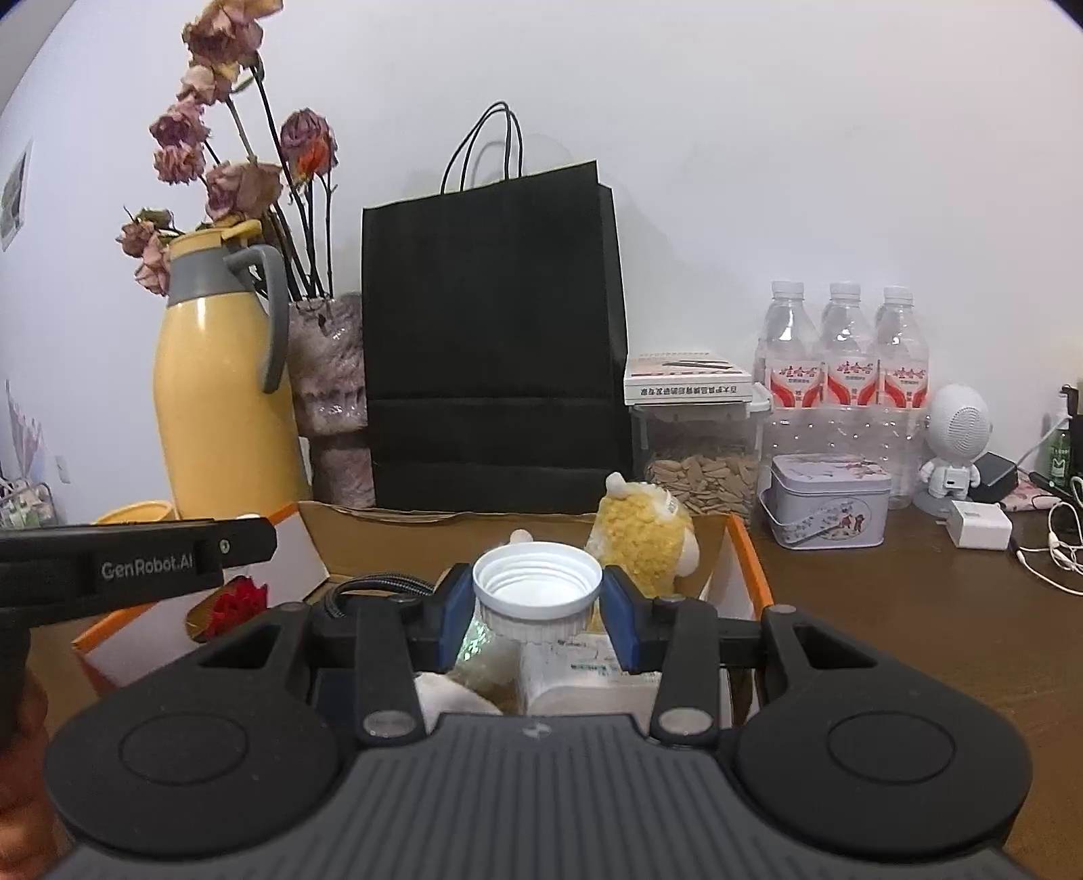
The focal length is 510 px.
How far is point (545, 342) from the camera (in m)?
0.42
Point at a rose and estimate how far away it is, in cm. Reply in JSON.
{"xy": [242, 191], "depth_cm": 37.2}
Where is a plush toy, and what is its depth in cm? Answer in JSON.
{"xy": [641, 533], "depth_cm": 24.8}
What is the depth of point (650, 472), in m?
0.42
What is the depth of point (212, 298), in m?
0.35
